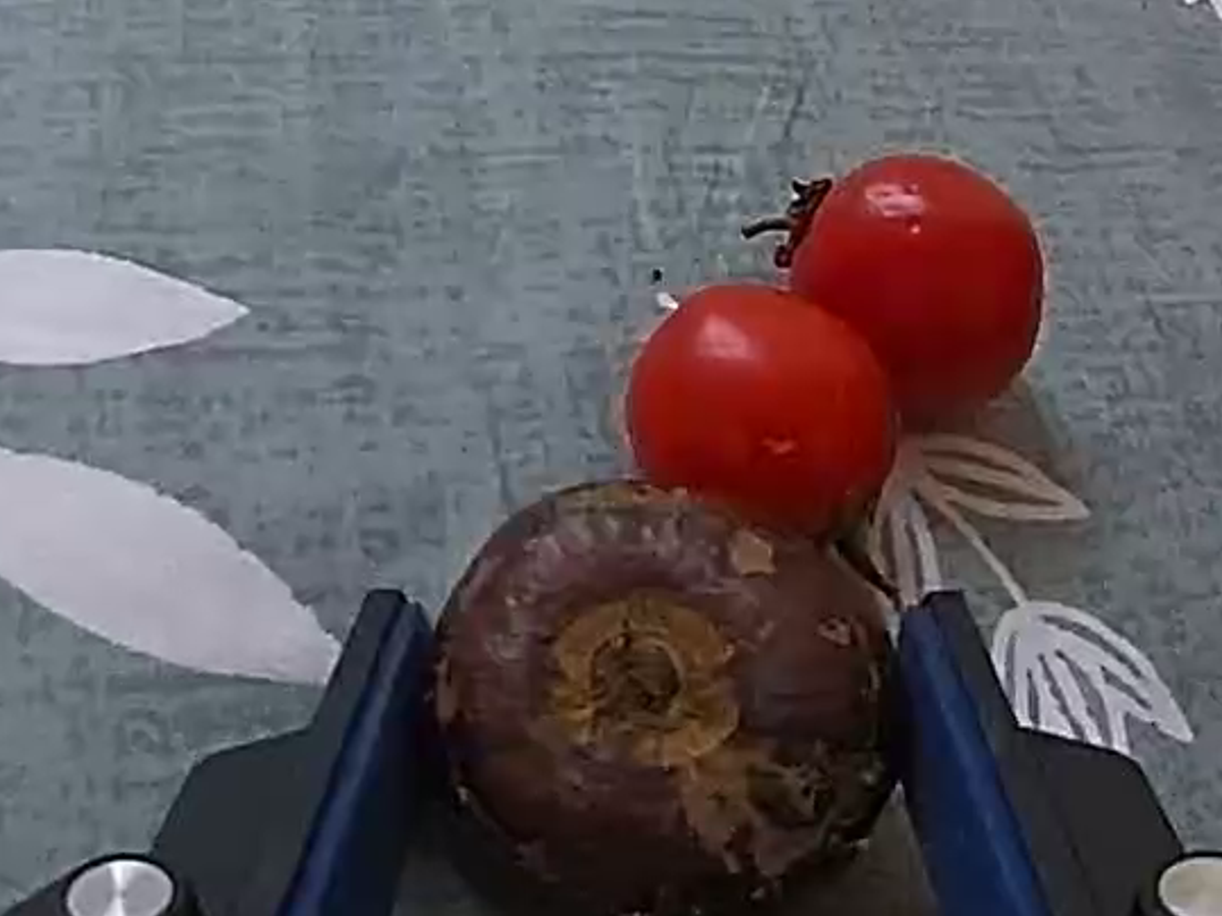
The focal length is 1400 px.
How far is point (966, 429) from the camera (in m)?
0.163
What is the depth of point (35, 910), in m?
0.073
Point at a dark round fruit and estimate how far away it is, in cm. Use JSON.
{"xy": [663, 685], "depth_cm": 10.9}
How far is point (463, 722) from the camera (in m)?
0.110
